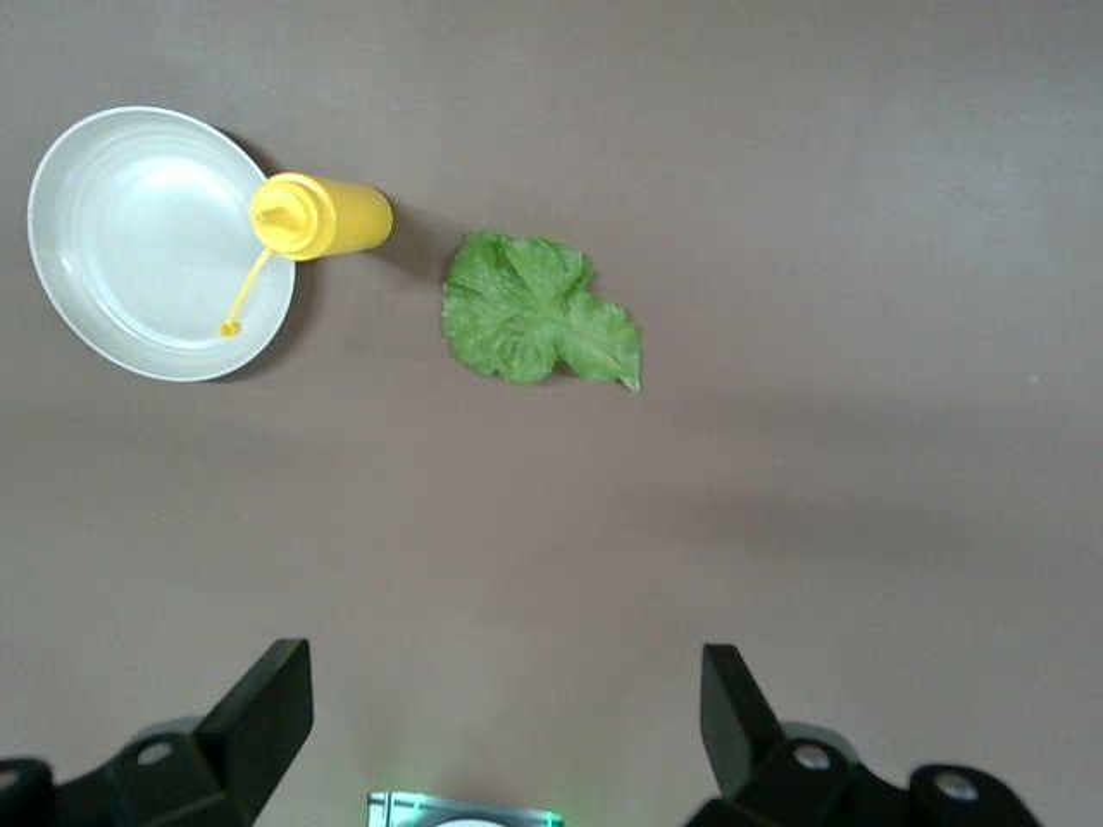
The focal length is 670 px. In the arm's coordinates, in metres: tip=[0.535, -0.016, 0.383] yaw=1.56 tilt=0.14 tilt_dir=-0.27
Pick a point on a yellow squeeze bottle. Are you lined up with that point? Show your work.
Yellow squeeze bottle: at (330, 214)
Where the gripper would land: (555, 370)
Offset right in the picture: about -0.123 m
Offset up in the picture: about 0.116 m
Picture right, in the arm's axes = (cos(yaw), sin(yaw)) = (cos(1.56), sin(1.56)) = (0.011, 1.000)
Picture up, in the arm's axes = (-sin(yaw), cos(yaw)) = (-1.000, 0.011)
Move = offset right * picture right + offset up * picture up = -0.123 * (0.011, 1.000) + 0.116 * (-1.000, 0.011) = (-0.117, -0.122) m
Goal = tip + move = (0.535, -0.016) + (-0.117, -0.122) = (0.418, -0.138) m
Length of the move = sqrt((-0.117)^2 + (-0.122)^2) = 0.169 m
Lined up (within 0.02 m)? 0.169 >= 0.02, so no
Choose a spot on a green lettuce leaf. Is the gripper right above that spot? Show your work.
Green lettuce leaf: at (538, 310)
Where the gripper would land: (555, 370)
Offset right in the picture: about -0.013 m
Offset up in the picture: about 0.049 m
Picture right, in the arm's axes = (cos(yaw), sin(yaw)) = (cos(1.56), sin(1.56)) = (0.011, 1.000)
Picture up, in the arm's axes = (-sin(yaw), cos(yaw)) = (-1.000, 0.011)
Move = offset right * picture right + offset up * picture up = -0.013 * (0.011, 1.000) + 0.049 * (-1.000, 0.011) = (-0.049, -0.012) m
Goal = tip + move = (0.535, -0.016) + (-0.049, -0.012) = (0.486, -0.028) m
Length of the move = sqrt((-0.049)^2 + (-0.012)^2) = 0.050 m
Lined up (within 0.02 m)? 0.050 >= 0.02, so no
